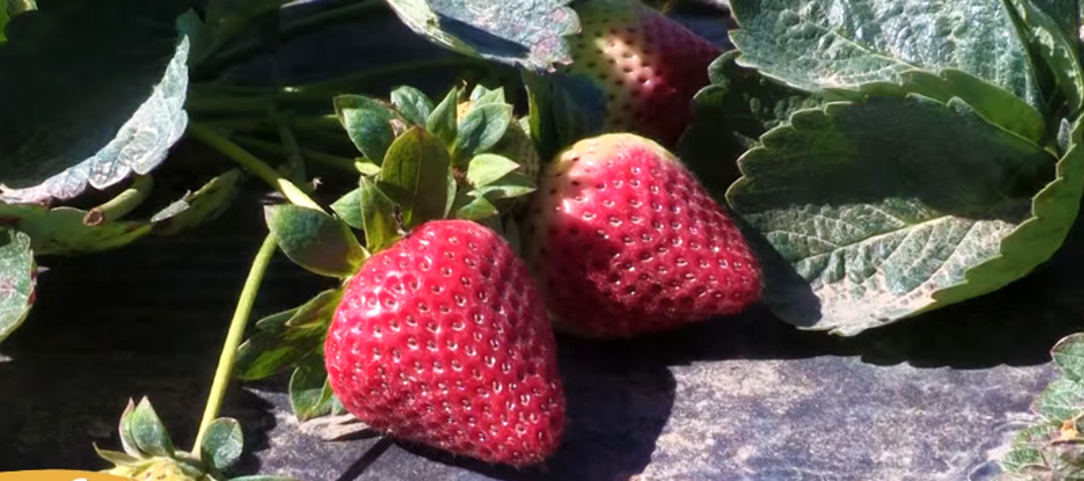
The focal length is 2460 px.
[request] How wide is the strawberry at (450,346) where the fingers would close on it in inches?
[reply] 1.4
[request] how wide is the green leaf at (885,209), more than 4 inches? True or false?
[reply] False
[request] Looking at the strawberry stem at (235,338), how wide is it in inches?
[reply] 0.1
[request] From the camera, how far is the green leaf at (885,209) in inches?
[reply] 18.2
